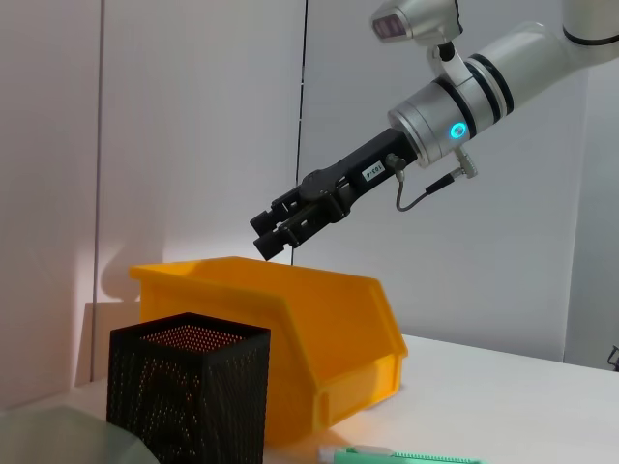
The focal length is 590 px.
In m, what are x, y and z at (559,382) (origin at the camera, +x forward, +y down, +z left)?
(0.655, 0.163, -0.282)

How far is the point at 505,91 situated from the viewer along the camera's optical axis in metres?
0.479

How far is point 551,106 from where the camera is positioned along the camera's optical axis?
774mm

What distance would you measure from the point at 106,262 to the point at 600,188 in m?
2.302

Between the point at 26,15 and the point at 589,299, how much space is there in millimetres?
2443

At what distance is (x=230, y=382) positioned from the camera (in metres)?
0.348

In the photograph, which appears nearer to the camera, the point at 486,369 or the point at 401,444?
the point at 401,444

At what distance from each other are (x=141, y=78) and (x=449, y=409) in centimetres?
44.3

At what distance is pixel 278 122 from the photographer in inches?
33.69

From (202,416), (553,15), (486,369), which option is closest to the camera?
(202,416)

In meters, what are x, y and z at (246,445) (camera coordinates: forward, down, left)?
(0.369, 0.131, 0.035)

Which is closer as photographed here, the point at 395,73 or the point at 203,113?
the point at 203,113

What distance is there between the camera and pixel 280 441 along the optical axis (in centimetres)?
45.3

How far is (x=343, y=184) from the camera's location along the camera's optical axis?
0.489 m

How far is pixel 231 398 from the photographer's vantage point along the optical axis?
0.350 metres

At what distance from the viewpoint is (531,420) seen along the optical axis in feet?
1.771

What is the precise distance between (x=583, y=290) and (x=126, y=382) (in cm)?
244.6

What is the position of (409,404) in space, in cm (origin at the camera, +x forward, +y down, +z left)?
(56.1, 16.1, -10.1)

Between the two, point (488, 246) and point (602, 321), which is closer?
point (488, 246)

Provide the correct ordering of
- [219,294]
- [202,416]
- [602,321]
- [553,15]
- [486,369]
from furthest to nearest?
1. [602,321]
2. [553,15]
3. [486,369]
4. [219,294]
5. [202,416]

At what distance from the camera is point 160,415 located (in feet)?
1.112

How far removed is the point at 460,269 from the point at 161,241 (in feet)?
1.378

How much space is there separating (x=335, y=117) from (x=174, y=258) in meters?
0.358
